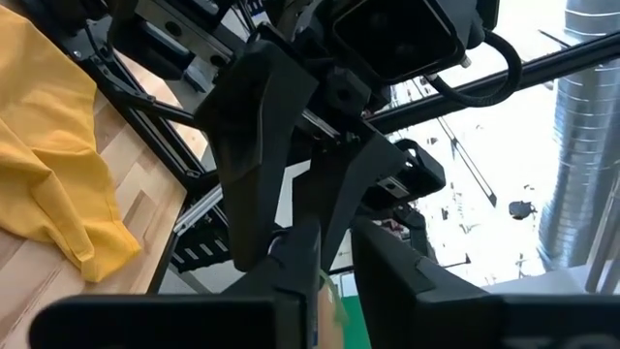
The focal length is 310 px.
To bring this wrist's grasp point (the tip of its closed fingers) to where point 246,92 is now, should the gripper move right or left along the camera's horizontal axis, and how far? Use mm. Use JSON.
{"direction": "left", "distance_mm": 38}

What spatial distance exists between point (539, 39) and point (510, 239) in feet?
6.50

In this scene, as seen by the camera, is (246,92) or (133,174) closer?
(246,92)

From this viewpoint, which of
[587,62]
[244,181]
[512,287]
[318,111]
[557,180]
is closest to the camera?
[244,181]

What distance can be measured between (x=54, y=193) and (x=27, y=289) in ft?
0.36

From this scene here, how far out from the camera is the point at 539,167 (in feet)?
10.57

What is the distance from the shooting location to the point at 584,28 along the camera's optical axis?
1.99 meters

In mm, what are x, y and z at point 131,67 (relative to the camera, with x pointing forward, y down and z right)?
(605, -213, -351)

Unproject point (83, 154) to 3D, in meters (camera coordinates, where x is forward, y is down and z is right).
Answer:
(0.429, -0.031, -0.315)

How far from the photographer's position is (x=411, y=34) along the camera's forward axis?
0.454 ft

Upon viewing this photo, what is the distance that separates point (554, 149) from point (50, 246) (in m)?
3.13

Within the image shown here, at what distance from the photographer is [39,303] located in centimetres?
35.1

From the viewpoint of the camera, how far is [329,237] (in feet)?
0.45

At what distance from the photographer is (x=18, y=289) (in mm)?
338

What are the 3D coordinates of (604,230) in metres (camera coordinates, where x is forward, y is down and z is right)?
(2.328, 0.399, 2.197)

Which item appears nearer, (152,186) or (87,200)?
(87,200)

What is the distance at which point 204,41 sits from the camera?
13.7 cm

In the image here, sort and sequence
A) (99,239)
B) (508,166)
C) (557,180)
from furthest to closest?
(508,166)
(557,180)
(99,239)

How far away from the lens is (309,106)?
0.16m

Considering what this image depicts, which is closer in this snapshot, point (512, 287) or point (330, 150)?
point (330, 150)

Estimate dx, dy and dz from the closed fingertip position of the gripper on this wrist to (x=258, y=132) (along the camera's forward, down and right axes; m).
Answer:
(0.015, -0.037, -0.031)

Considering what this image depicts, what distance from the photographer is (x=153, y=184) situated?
58.4cm

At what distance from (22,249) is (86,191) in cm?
10.7

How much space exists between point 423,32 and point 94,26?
1.878 ft

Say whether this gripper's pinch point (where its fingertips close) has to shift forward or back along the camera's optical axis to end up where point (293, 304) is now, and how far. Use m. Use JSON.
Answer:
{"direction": "back", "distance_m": 0.062}

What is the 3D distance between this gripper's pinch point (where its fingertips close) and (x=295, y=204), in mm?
52

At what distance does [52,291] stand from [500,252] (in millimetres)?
3821
